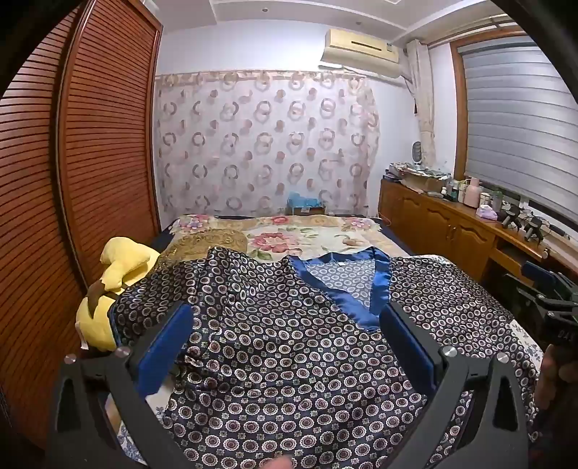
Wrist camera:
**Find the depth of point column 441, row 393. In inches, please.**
I'd say 1.7 inches.

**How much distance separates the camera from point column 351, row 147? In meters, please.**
I'd estimate 2.050 meters.

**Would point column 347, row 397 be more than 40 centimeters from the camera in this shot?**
No.

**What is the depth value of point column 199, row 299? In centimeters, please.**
Maybe 27.2 centimeters.

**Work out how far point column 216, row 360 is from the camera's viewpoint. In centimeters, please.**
21.6 centimeters from the camera.

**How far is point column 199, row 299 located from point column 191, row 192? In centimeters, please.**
The distance is about 203.5 centimeters.

